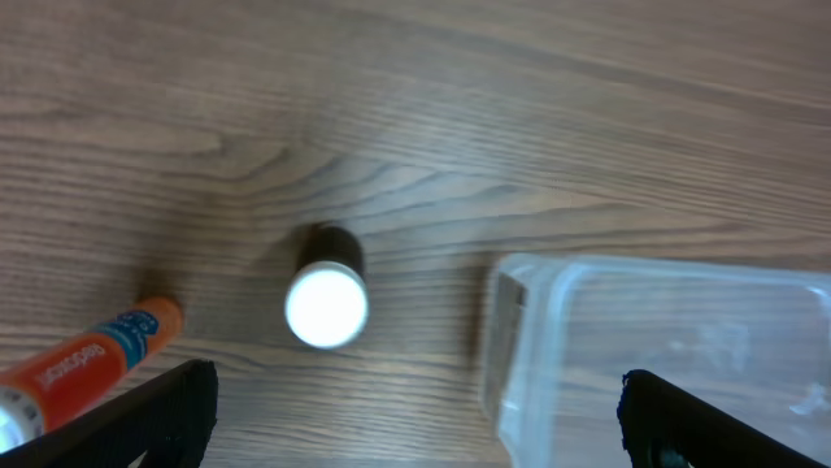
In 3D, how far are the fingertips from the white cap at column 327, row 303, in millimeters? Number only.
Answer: 66
